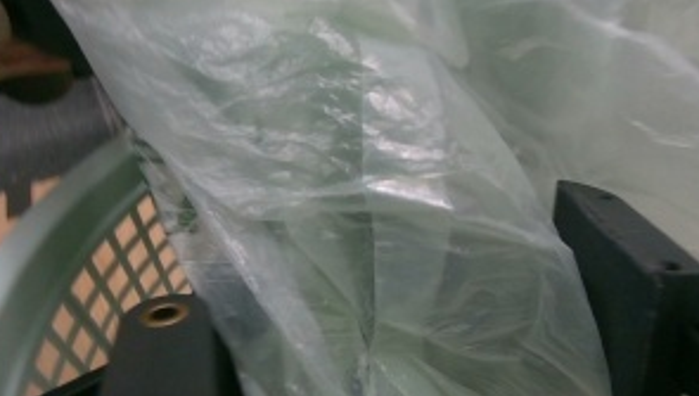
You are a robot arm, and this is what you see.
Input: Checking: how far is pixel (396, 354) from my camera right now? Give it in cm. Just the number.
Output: 8.8
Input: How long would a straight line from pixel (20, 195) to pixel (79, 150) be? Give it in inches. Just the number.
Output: 42.3
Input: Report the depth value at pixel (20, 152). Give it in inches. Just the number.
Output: 57.3
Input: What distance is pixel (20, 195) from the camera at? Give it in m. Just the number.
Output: 0.505
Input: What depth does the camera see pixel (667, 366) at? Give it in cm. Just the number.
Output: 6.7
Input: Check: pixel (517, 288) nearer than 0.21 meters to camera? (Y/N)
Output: Y
